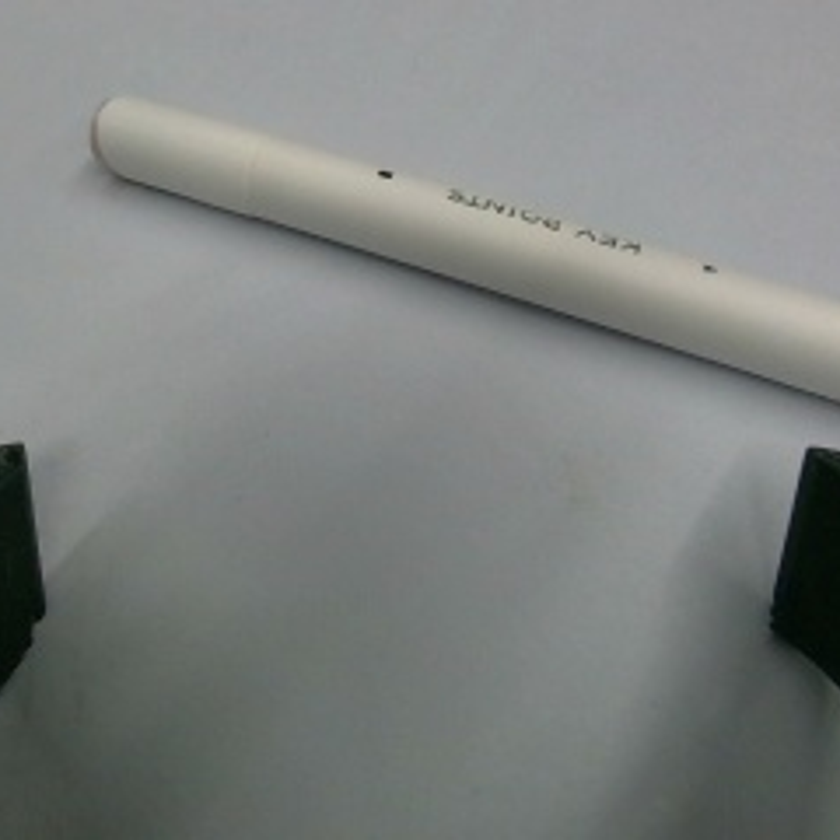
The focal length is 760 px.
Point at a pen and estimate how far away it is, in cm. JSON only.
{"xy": [579, 267], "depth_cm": 10.9}
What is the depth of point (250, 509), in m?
0.105
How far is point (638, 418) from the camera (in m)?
0.111
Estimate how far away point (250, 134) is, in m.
0.121
